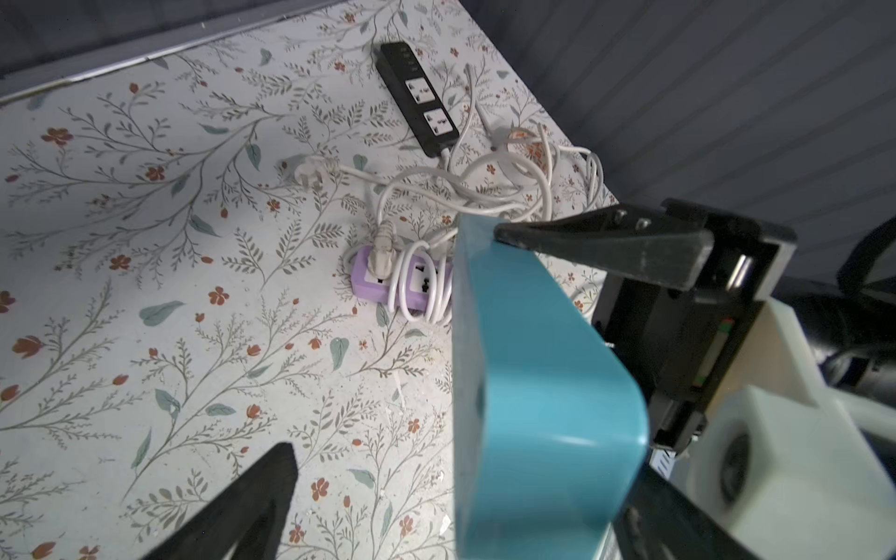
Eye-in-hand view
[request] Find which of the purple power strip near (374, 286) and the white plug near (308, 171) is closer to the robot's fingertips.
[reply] The purple power strip.
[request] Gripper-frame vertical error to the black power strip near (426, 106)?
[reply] Up 0.092 m.
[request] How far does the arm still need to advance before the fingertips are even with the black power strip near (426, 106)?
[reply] 0.437 m.
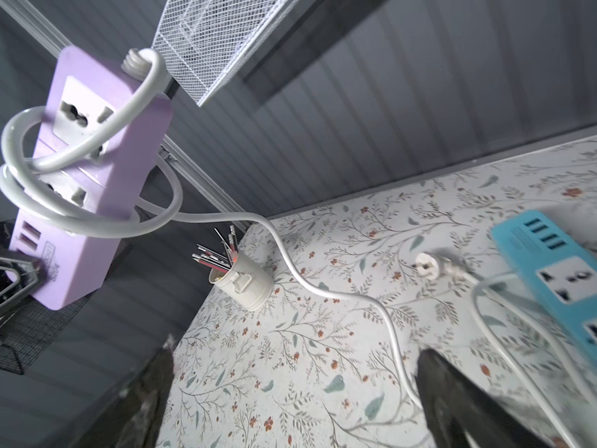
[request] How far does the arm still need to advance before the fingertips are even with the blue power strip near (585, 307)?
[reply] 0.093 m.
